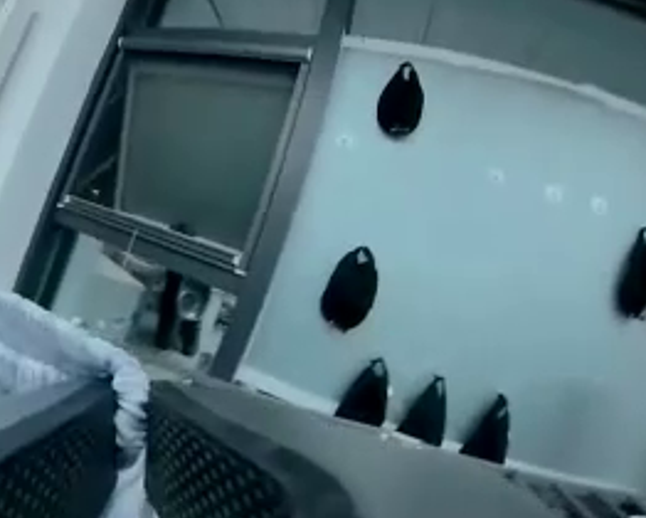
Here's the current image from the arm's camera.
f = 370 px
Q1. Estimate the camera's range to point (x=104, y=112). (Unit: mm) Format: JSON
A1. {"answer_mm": 1285}

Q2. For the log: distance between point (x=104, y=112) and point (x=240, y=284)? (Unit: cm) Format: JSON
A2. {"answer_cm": 93.3}

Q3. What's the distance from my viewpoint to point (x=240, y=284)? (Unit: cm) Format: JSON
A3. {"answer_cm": 117.3}

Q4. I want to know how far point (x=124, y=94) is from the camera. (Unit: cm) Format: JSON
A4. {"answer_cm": 137.6}

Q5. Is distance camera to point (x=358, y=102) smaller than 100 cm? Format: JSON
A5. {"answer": false}

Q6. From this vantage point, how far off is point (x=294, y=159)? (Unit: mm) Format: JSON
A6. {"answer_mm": 1187}

